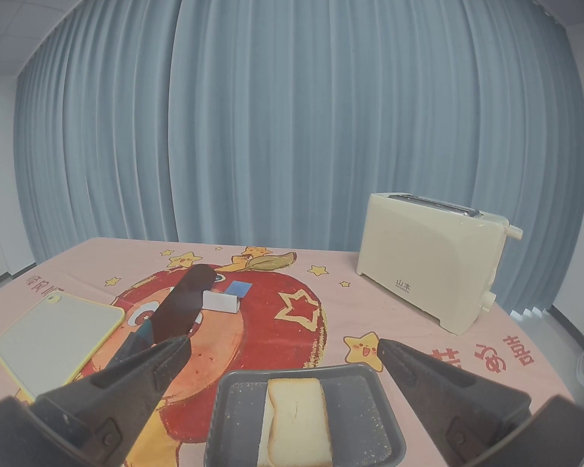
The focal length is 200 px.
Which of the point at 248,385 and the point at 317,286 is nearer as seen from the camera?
the point at 248,385

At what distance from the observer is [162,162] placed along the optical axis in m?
0.924

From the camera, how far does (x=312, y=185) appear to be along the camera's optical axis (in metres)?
0.933

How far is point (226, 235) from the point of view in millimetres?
1061

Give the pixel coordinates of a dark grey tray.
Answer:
(369,440)

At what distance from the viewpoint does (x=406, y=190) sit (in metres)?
0.921

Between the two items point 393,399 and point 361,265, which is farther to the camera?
point 361,265

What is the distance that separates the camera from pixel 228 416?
0.420 feet

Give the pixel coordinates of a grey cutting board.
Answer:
(56, 332)

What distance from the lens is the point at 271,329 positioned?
244 mm

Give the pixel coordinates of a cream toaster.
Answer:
(434, 260)

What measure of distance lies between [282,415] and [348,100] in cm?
105.6

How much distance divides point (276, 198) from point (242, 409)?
0.897 m

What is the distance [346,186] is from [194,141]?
0.808m

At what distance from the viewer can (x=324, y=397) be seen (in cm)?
14.2

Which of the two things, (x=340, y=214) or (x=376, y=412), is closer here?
(x=376, y=412)

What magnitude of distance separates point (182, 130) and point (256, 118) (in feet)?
1.299

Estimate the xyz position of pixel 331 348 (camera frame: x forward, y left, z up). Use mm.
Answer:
(216, -48, -138)

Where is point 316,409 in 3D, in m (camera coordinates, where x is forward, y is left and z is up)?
(0.126, -0.021, -0.143)

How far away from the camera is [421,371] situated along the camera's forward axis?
61mm
